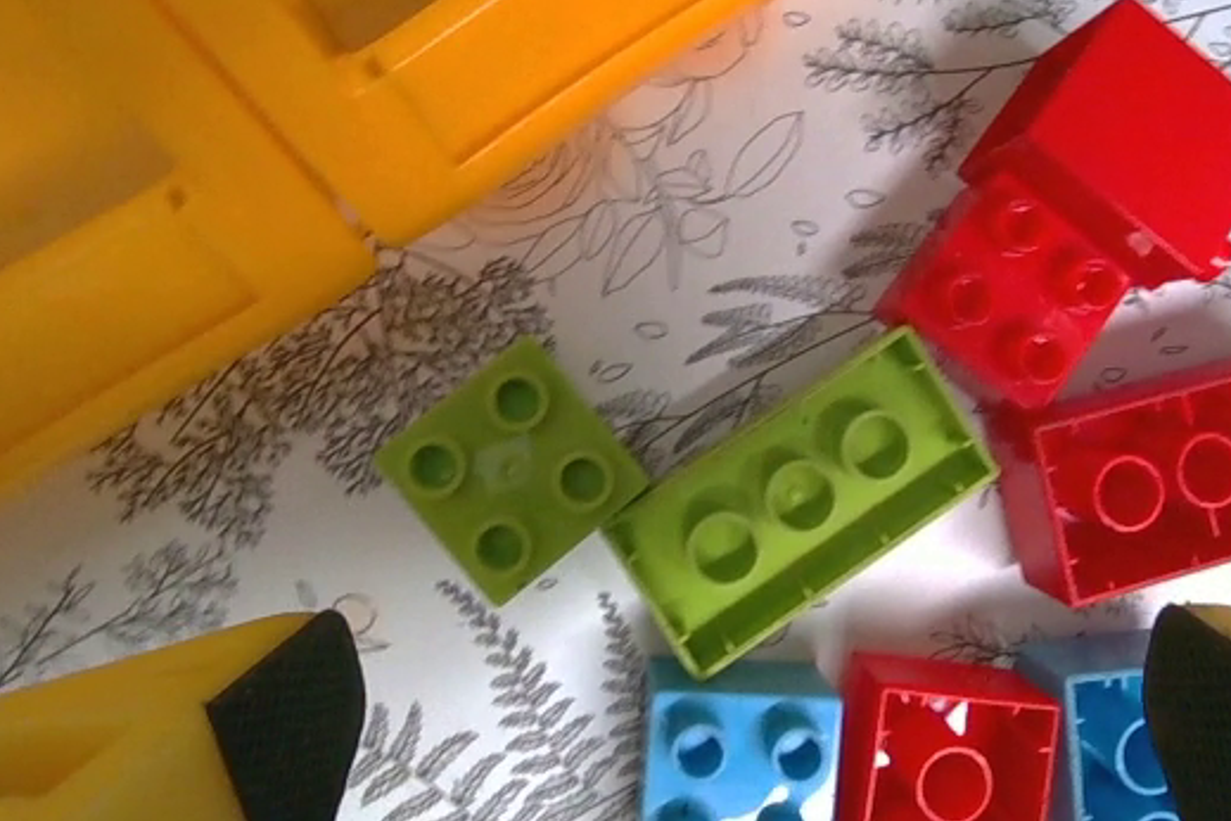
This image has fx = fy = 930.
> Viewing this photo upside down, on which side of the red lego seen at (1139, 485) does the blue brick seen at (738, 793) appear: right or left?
right
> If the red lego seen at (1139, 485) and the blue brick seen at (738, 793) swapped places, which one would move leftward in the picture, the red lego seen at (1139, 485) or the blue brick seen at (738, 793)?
the red lego
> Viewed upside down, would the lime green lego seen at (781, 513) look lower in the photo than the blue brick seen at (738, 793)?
yes
